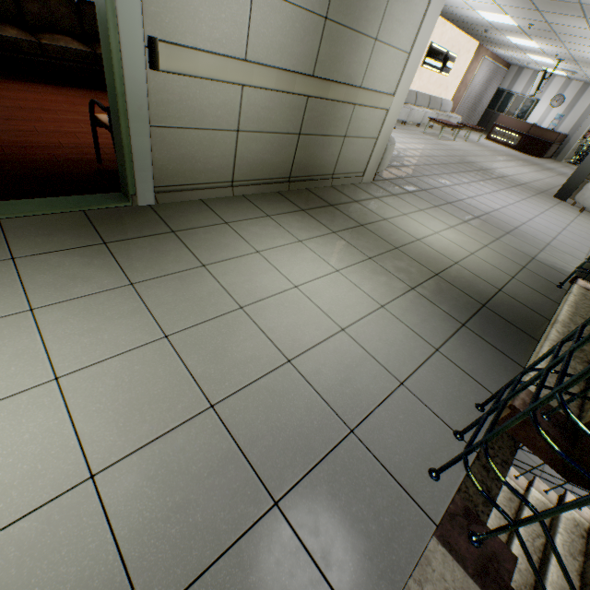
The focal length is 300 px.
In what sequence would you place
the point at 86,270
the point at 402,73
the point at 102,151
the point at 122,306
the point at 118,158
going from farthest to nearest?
the point at 402,73 → the point at 102,151 → the point at 118,158 → the point at 86,270 → the point at 122,306

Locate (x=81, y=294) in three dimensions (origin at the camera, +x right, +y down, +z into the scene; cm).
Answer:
(-125, 0, 173)

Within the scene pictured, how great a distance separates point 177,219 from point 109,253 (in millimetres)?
701

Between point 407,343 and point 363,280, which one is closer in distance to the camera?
point 407,343

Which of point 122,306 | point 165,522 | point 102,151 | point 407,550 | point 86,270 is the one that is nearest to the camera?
point 165,522

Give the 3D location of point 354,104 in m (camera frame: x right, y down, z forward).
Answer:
(0.71, -2.26, 3.50)

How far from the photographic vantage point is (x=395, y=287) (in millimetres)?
2607

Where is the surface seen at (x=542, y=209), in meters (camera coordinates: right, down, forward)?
(5.28, -1.82, 6.30)

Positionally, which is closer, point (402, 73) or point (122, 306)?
point (122, 306)

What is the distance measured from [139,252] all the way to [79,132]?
2561 mm

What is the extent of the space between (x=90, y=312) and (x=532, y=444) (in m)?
2.58

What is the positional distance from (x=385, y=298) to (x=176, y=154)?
2.18 m

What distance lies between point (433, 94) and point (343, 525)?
54.7 ft

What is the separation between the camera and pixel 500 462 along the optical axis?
156 cm

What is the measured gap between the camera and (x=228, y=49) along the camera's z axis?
2.33 metres

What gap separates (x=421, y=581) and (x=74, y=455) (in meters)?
1.41

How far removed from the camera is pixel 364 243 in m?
3.10

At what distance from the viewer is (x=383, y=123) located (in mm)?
4129

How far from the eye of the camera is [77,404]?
129 cm

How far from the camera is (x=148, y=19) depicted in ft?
6.33

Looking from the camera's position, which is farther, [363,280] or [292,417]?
[363,280]

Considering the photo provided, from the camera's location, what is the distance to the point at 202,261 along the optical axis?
2.23 m

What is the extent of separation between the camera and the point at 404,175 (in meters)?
5.66
